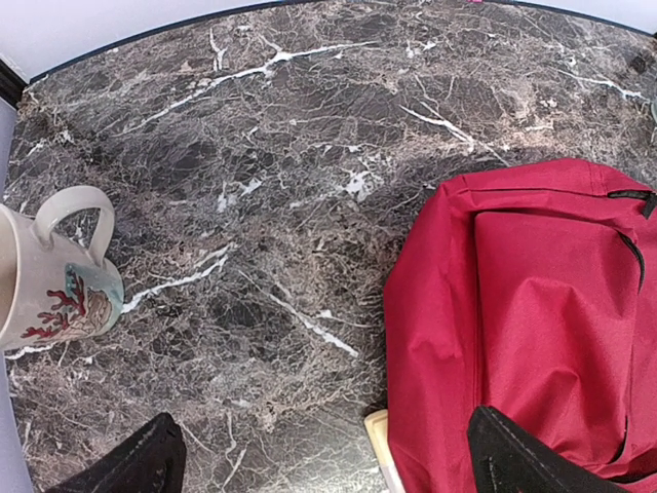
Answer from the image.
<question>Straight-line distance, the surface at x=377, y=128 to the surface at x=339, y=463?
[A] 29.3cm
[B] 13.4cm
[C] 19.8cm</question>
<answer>A</answer>
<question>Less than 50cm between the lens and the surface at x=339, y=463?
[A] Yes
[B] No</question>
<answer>A</answer>
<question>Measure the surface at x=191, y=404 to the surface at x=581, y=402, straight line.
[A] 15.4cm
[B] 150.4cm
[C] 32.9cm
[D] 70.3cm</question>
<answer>C</answer>
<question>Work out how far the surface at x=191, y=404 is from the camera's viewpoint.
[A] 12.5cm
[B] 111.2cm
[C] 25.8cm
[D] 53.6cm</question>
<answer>C</answer>
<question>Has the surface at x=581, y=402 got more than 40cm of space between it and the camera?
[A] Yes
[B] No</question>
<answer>B</answer>
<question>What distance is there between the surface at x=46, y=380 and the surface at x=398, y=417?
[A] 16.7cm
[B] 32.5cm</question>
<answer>B</answer>
